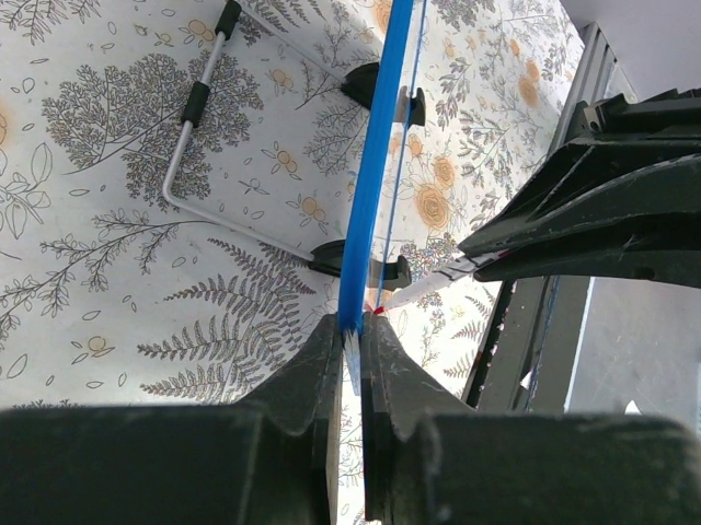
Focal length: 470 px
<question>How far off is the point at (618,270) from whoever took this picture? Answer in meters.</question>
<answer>0.202</answer>
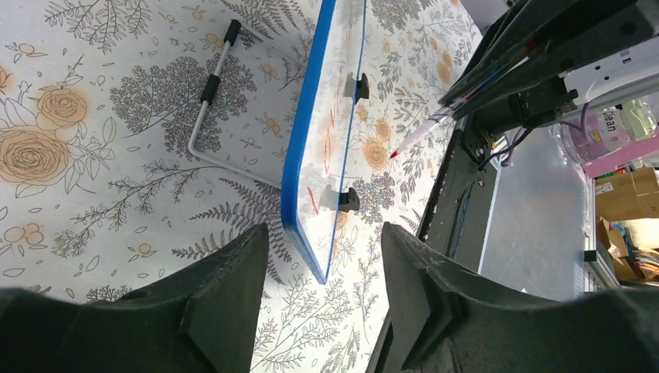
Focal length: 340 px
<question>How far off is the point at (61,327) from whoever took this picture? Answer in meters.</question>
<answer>0.039</answer>
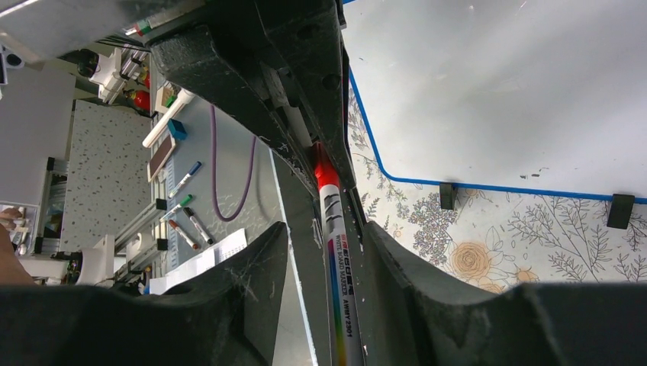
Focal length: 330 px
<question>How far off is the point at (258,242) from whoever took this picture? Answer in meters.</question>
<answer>0.114</answer>
